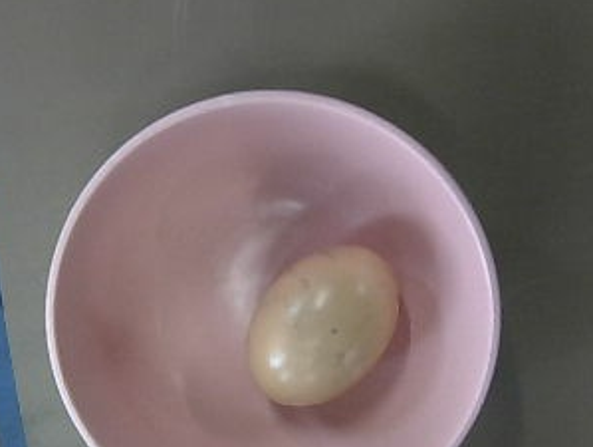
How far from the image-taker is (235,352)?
31.5 cm

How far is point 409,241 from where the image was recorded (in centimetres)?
29.6

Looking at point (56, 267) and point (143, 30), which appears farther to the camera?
point (143, 30)

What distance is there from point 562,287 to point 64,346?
17.0 cm

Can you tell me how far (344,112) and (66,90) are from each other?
0.109m

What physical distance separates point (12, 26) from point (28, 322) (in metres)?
0.102

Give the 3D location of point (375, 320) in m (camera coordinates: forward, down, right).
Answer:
(0.288, 0.031, 0.025)

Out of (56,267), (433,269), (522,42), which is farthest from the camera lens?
(522,42)

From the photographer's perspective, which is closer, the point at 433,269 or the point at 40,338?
the point at 433,269

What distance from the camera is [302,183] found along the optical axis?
0.303m

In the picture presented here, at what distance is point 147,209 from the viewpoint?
0.955 ft

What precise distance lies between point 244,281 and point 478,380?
87 mm

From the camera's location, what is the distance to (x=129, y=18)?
316 millimetres

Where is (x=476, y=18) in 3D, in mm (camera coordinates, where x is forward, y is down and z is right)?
(315, -68, 60)

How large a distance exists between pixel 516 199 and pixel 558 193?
0.047 feet

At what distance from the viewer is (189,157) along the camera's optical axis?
11.19 inches

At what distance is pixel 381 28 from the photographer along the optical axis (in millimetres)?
316

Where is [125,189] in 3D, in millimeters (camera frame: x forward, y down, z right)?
(278, -10, -51)

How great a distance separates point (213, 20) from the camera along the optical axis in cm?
31.6

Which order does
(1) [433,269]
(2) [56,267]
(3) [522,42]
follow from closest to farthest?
(2) [56,267], (1) [433,269], (3) [522,42]

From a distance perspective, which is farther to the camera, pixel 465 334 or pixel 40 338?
pixel 40 338

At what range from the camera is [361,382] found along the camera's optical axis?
310 millimetres

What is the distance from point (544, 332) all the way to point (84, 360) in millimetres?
159
